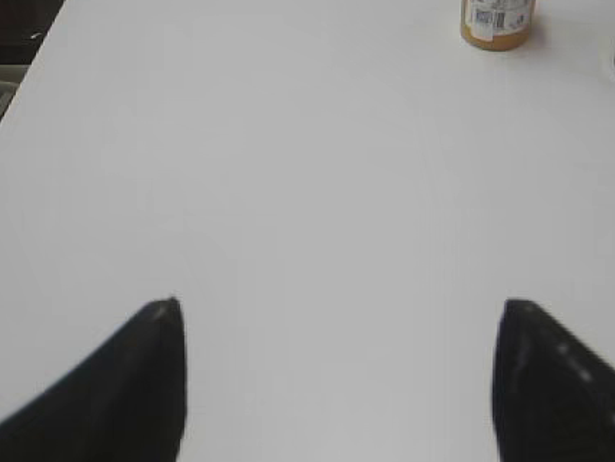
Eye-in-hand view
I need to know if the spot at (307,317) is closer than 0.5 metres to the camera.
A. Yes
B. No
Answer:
A. Yes
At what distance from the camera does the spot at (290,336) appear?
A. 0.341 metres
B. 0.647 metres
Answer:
A. 0.341 metres
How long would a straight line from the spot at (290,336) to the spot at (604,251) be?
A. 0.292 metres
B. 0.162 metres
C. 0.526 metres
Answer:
B. 0.162 metres
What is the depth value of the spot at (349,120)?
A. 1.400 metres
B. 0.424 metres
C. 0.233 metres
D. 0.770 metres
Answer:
B. 0.424 metres
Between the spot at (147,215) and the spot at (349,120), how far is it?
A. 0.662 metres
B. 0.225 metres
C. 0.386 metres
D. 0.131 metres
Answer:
D. 0.131 metres
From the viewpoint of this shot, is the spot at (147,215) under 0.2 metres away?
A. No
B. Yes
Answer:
A. No
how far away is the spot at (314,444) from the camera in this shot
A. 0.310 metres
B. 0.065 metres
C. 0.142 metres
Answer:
A. 0.310 metres
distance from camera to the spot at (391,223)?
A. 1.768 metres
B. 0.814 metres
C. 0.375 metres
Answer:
C. 0.375 metres
